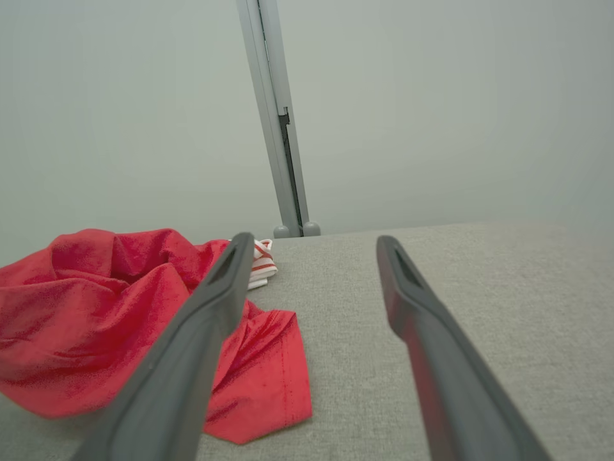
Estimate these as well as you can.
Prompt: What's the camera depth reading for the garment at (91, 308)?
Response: 19.0 cm

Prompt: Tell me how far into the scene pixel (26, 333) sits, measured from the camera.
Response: 17.5 cm

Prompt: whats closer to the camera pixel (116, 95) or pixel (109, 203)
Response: pixel (116, 95)

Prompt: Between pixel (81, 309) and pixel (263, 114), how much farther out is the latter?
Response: 43.8 cm

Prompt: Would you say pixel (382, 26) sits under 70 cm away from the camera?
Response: yes

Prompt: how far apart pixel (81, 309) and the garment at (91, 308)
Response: 0.5 cm

